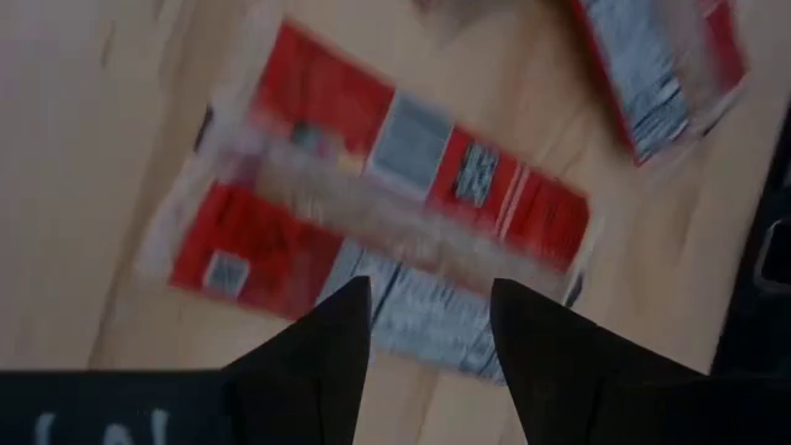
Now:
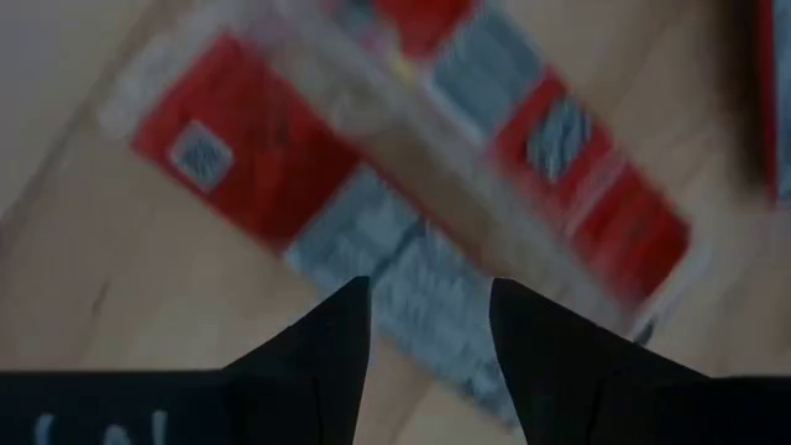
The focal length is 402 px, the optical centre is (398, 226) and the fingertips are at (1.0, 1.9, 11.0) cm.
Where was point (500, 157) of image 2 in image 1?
[438, 201]
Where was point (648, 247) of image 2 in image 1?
[560, 228]
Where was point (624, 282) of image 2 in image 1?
[552, 257]
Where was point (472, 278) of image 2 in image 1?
[447, 292]
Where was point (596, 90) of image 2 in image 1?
[493, 124]
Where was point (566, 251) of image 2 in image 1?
[504, 249]
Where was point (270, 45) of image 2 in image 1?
[249, 179]
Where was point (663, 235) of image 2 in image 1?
[569, 211]
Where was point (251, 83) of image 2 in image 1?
[245, 210]
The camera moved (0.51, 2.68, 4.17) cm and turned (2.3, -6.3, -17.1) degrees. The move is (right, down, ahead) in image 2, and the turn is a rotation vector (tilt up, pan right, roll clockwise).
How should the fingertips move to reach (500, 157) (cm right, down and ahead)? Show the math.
Match in image 1: (438, 201)
Lens distortion: small
With the camera's turn undone = (438, 201) rotated by (-2.3, 6.3, 17.1) degrees = (486, 236)
Parallax in y = 236 - 157 = 79 px
Pixels from centre = 236 - 226 = 10 px
Depth = (focal length * move down - pixels from centre * move ahead) / parallax = (402 * 2.68 - 10 * 4.17) / 79 = (1077.36 - 41.7) / 79 = 1035.66 / 79 = 13.1 cm
Right of the camera = (x - centre x) * depth / focal length = (500 - 398) * 13.1 / 402 = 3.3 cm
Down from the camera = (y - centre y) * depth / focal length = (157 - 226) * 13.1 / 402 = -2.2 cm
Offset = (right, down, depth) - fingertips = (3.3, -2.2, 13.1) - (1.0, 1.9, 11.0) = (2.3, -4.1, 2.1) cm
Between the fingers? no
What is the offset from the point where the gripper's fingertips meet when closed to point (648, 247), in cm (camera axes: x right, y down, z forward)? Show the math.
Match in image 1: (560, 228)
Lens distortion: small
With the camera's turn undone = (560, 228) rotated by (-2.3, 6.3, 17.1) degrees = (603, 301)
Parallax in y = 301 - 247 = 54 px
Pixels from centre = 301 - 226 = 75 px
Depth = (focal length * move down - pixels from centre * move ahead) / parallax = (402 * 2.68 - 75 * 4.17) / 54 = (1077.36 - 312.75) / 54 = 764.61 / 54 = 14.2 cm
Right of the camera = (x - centre x) * depth / focal length = (648 - 398) * 14.2 / 402 = 8.8 cm
Down from the camera = (y - centre y) * depth / focal length = (247 - 226) * 14.2 / 402 = 0.7 cm
Offset = (right, down, depth) - fingertips = (8.8, 0.7, 14.2) - (1.0, 1.9, 11.0) = (7.8, -1.2, 3.2) cm
Between the fingers? no
